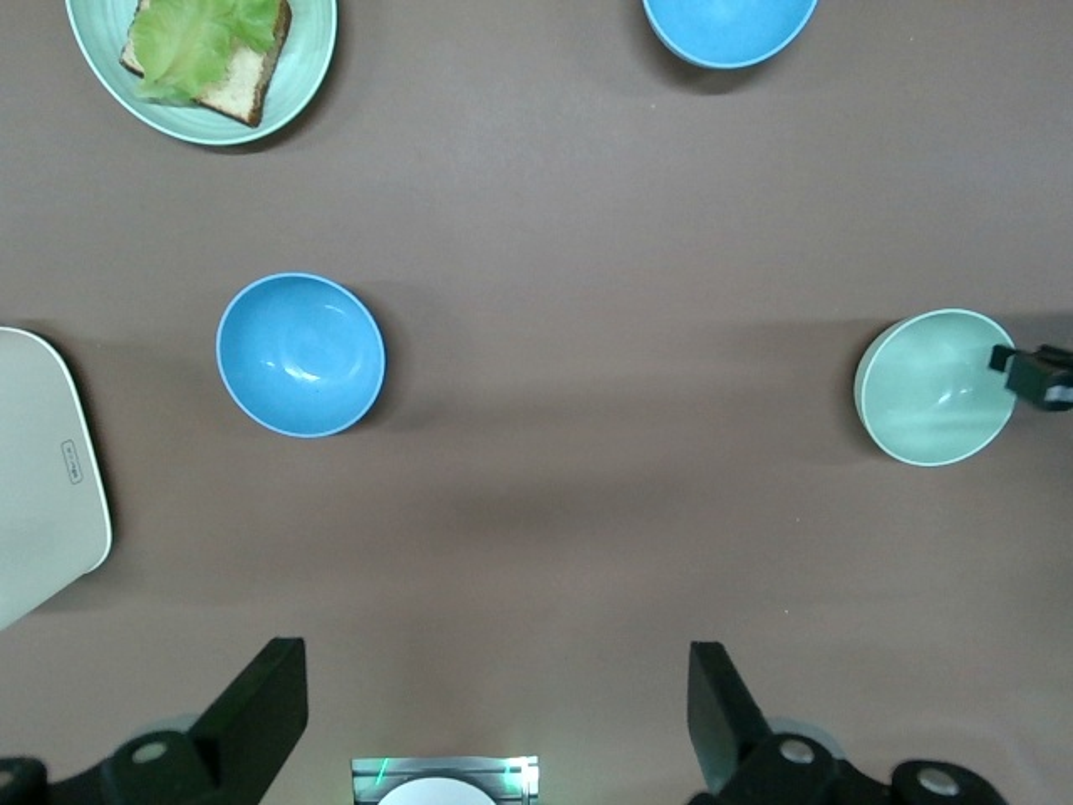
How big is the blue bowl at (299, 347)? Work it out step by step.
Real size ≈ 13.3 cm
Edges: (217, 355), (384, 355)
Size in pixels = 384 - 217 = 167 px
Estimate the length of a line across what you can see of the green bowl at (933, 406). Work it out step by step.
Real size ≈ 13.9 cm
Edges: (930, 312), (939, 466)
Size in pixels = √((939 - 930)² + (466 - 312)²) = 154 px
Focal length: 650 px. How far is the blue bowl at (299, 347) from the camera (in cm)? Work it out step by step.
Distance = focal length × real size / size in pixels = 650 × 13.3 / 167 = 51.8 cm
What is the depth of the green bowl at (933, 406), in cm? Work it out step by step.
Distance = focal length × real size / size in pixels = 650 × 13.9 / 154 = 58.7 cm
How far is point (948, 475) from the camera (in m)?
0.623
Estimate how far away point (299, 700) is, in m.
0.148
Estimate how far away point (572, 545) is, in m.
0.629
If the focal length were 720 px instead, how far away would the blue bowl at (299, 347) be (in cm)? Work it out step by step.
Distance = focal length × real size / size in pixels = 720 × 13.3 / 167 = 57.3 cm
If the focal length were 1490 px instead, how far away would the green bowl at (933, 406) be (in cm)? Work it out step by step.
Distance = focal length × real size / size in pixels = 1490 × 13.9 / 154 = 134.5 cm
